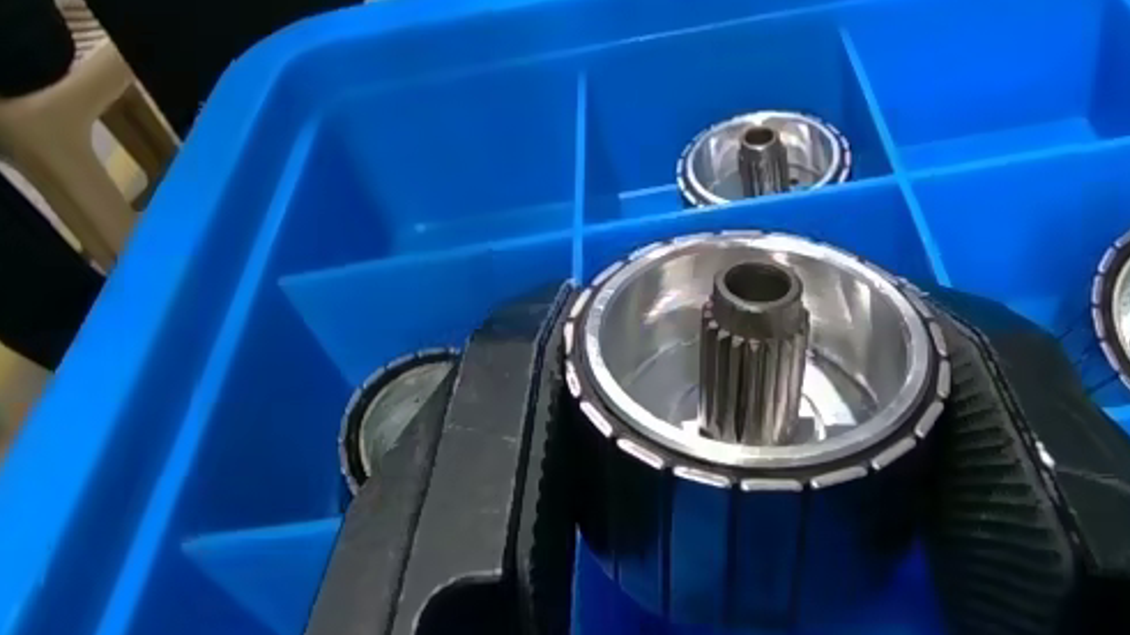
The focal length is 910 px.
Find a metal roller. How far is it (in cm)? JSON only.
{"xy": [753, 412], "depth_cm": 7.6}
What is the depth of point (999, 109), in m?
0.176
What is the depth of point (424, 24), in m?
0.163
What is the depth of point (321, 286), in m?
0.140
